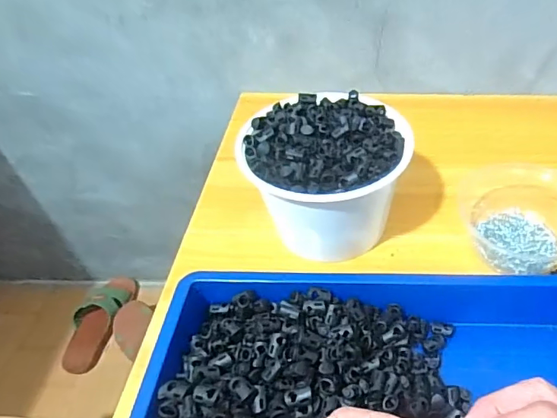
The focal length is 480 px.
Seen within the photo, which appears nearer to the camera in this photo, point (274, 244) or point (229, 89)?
point (274, 244)

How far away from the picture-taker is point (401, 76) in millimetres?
700

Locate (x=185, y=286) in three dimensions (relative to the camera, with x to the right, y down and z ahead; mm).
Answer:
(-77, 68, 427)

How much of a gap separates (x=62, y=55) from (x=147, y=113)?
0.134m

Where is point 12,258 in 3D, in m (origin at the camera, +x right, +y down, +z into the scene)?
(-0.591, 0.119, 1.209)

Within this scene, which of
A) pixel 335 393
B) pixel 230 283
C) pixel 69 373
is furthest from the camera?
pixel 69 373

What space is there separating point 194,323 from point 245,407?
0.098 meters

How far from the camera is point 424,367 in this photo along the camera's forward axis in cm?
37.4

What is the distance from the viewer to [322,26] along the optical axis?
676mm

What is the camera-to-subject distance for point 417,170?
0.587 meters

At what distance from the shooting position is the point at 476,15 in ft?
2.037

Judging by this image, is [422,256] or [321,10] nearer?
[422,256]

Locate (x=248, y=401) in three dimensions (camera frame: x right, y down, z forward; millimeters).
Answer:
(-20, 139, 343)

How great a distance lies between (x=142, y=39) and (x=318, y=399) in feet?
1.907

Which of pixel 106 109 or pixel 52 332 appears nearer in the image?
pixel 106 109

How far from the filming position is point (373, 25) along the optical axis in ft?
2.161

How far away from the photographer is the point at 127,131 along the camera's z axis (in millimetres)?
863

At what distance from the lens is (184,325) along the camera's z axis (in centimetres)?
41.1

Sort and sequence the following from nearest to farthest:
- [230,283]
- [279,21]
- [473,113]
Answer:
[230,283] < [473,113] < [279,21]

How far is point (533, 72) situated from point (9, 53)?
2.551 ft

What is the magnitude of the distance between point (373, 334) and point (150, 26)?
1.753 ft

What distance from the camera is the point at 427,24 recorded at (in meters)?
0.645

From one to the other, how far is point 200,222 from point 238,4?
1.017ft
